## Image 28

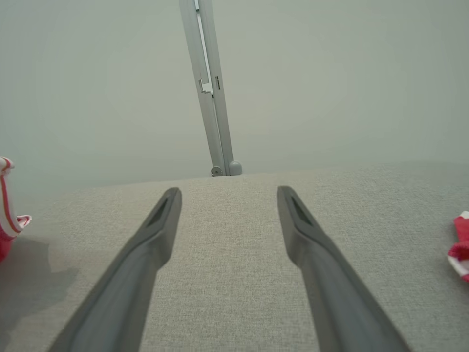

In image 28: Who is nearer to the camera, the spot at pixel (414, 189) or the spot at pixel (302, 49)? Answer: The closer one is the spot at pixel (414, 189).
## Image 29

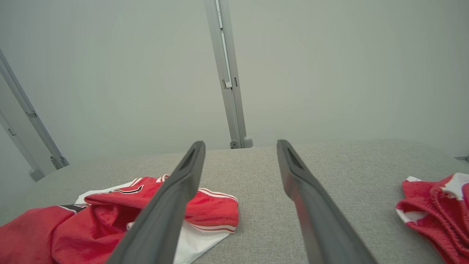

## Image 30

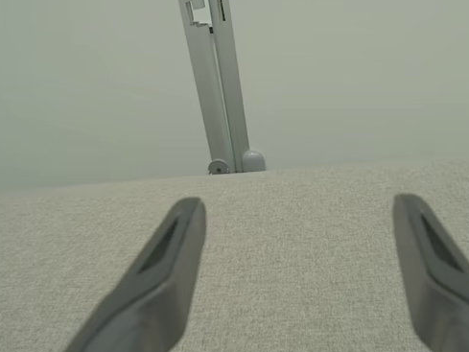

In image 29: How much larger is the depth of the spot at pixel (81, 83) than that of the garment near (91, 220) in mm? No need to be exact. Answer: Close to 544 mm.
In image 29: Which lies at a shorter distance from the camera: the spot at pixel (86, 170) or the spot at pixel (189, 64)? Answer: The spot at pixel (86, 170) is nearer the lens.
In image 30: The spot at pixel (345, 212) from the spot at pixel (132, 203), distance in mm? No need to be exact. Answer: That's roughly 206 mm.
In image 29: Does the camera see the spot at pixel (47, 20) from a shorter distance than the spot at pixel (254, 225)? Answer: no
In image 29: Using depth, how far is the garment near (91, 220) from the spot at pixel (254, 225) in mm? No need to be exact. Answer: roughly 209 mm
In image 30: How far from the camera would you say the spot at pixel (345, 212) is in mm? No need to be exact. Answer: Maybe 399 mm.
